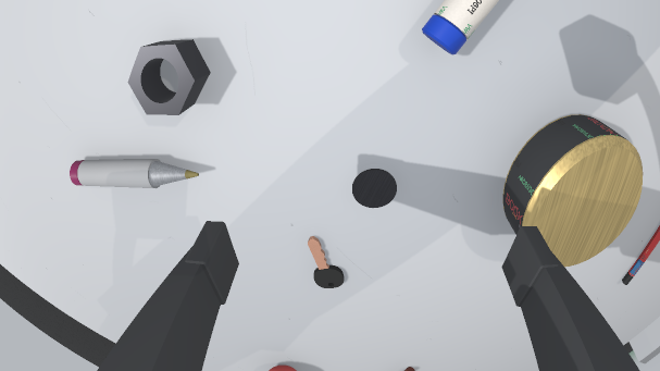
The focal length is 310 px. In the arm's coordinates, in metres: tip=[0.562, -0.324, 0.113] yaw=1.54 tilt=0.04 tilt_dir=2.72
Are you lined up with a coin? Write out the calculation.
Coin: at (374, 188)
Where the gripper would land: (367, 159)
Gap right in the picture ≈ 0.003 m
Gap up in the picture ≈ -0.016 m
Picture right, in the arm's axes = (cos(yaw), sin(yaw)) = (cos(1.54), sin(1.54)) = (0.031, 1.000)
Picture up, in the arm's axes = (-sin(yaw), cos(yaw)) = (-1.000, 0.031)
Move = gap right × picture right + gap up × picture up = 0.003 × (0.031, 1.000) + (-0.016) × (-1.000, 0.031) = (0.016, 0.003) m
New position = tip + move = (0.562, -0.324) + (0.016, 0.003) = (0.578, -0.321) m
Length of the move = √(0.016² + 0.003²) = 0.016 m
Lined up (within 0.02 m)? 0.016 < 0.02, so yes
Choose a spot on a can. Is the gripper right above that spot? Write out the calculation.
Can: at (574, 186)
Where the gripper would land: (367, 159)
Gap right in the picture ≈ 0.095 m
Gap up in the picture ≈ 0.009 m, after correcting for the viewing angle (in raw pixels, the point is below the landing spot)
Picture right, in the arm's axes = (cos(yaw), sin(yaw)) = (cos(1.54), sin(1.54)) = (0.031, 1.000)
Picture up, in the arm's axes = (-sin(yaw), cos(yaw)) = (-1.000, 0.031)
Move = gap right × picture right + gap up × picture up = 0.095 × (0.031, 1.000) + 0.009 × (-1.000, 0.031) = (-0.006, 0.095) m
New position = tip + move = (0.562, -0.324) + (-0.006, 0.095) = (0.556, -0.229) m
Length of the move = √((-0.006)² + 0.095²) = 0.095 m
Lined up (within 0.02 m)? 0.095 ≥ 0.02, so no
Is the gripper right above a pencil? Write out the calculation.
Pencil: at (658, 233)
Where the gripper would land: (367, 159)
Gap right in the picture ≈ 0.265 m
Gap up in the picture ≈ -0.051 m
Picture right, in the arm's axes = (cos(yaw), sin(yaw)) = (cos(1.54), sin(1.54)) = (0.031, 1.000)
Picture up, in the arm's axes = (-sin(yaw), cos(yaw)) = (-1.000, 0.031)
Move = gap right × picture right + gap up × picture up = 0.265 × (0.031, 1.000) + (-0.051) × (-1.000, 0.031) = (0.059, 0.263) m
New position = tip + move = (0.562, -0.324) + (0.059, 0.263) = (0.621, -0.061) m
Length of the move = √(0.059² + 0.263²) = 0.270 m
Lined up (within 0.02 m)? 0.270 ≥ 0.02, so no
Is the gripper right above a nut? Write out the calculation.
Nut: at (153, 84)
Where the gripper would land: (367, 159)
Gap right in the picture ≈ -0.102 m
Gap up in the picture ≈ 0.048 m
Picture right, in the arm's axes = (cos(yaw), sin(yaw)) = (cos(1.54), sin(1.54)) = (0.031, 1.000)
Picture up, in the arm's axes = (-sin(yaw), cos(yaw)) = (-1.000, 0.031)
Move = gap right × picture right + gap up × picture up = -0.102 × (0.031, 1.000) + 0.048 × (-1.000, 0.031) = (-0.051, -0.101) m
New position = tip + move = (0.562, -0.324) + (-0.051, -0.101) = (0.511, -0.425) m
Length of the move = √((-0.051)² + (-0.101)²) = 0.113 m
Lined up (within 0.02 m)? 0.113 ≥ 0.02, so no
